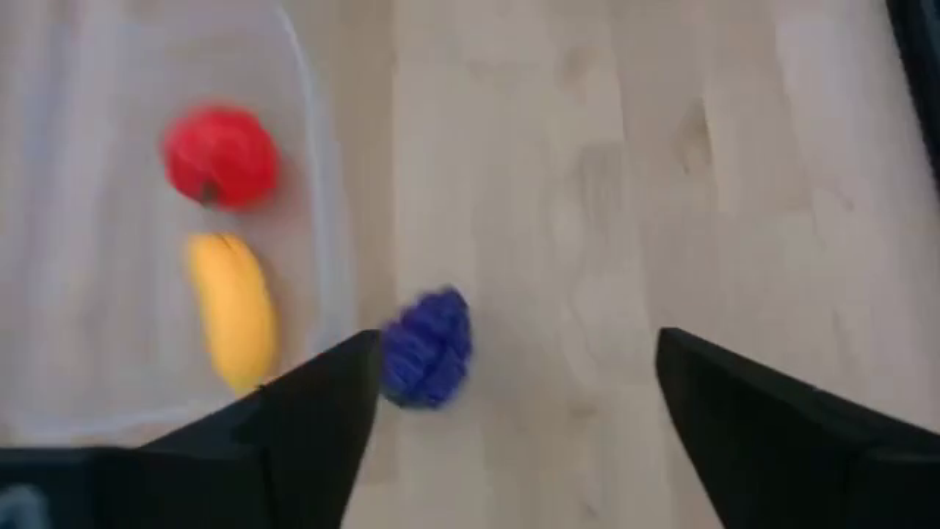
How much should the end effector move right or left, up or down, and forward or back to get to the container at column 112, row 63?
Left: 10.3 inches, up: 2.9 inches, forward: 10.3 inches.
What is the current distance between the fingertips and the banana?
7.7 inches.
